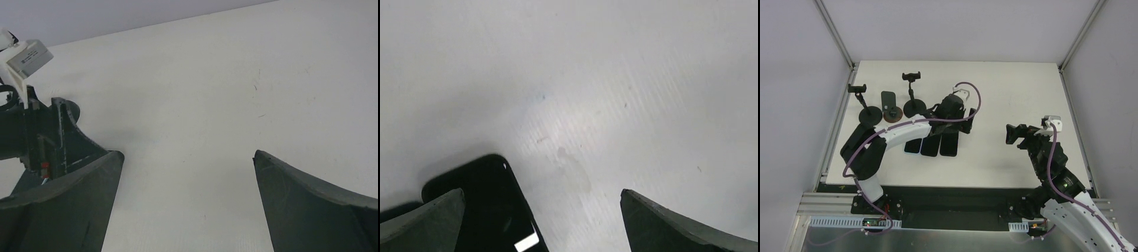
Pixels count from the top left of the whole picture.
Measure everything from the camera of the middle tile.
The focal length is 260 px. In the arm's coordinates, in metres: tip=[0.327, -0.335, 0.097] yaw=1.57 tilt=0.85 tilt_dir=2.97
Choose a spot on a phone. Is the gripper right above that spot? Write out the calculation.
Phone: pixel (496, 234)
Where the gripper would land: (526, 179)
Gap right in the picture ≈ -0.026 m
Gap up in the picture ≈ -0.045 m
Picture right, in the arm's axes = (cos(yaw), sin(yaw)) = (cos(1.57), sin(1.57)) = (0.001, 1.000)
Picture up, in the arm's axes = (-sin(yaw), cos(yaw)) = (-1.000, 0.001)
Move = gap right × picture right + gap up × picture up = -0.026 × (0.001, 1.000) + (-0.045) × (-1.000, 0.001) = (0.045, -0.026) m
Goal = tip + move = (0.327, -0.335) + (0.045, -0.026) = (0.372, -0.361) m
Length of the move = √(0.045² + (-0.026)²) = 0.052 m
Lined up (within 0.02 m)? 0.052 ≥ 0.02, so no
